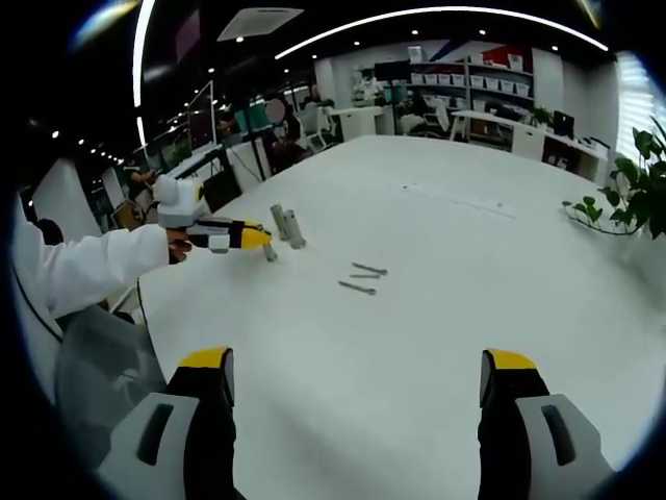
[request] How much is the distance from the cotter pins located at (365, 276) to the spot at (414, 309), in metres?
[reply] 0.08 m.
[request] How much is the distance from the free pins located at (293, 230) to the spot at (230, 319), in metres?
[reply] 0.17 m.
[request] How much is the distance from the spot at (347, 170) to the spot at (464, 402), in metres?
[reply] 0.63 m.
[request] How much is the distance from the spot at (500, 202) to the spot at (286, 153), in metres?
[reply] 2.24 m.
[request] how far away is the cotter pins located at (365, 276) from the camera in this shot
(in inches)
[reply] 12 in.
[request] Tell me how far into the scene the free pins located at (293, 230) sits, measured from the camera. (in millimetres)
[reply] 349 mm.
